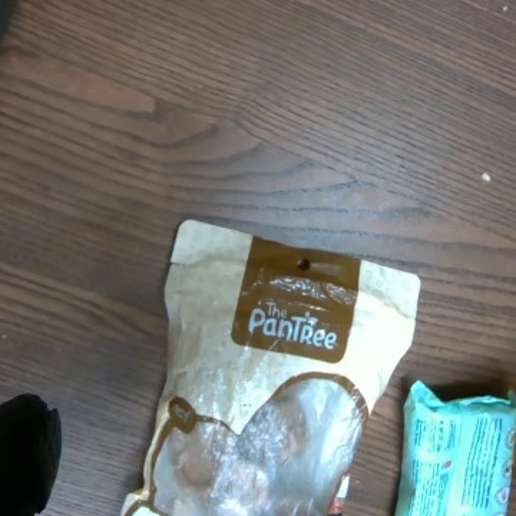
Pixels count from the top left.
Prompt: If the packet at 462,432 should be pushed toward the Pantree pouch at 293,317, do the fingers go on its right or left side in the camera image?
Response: right

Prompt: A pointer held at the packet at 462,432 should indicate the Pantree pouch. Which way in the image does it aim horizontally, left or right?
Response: left

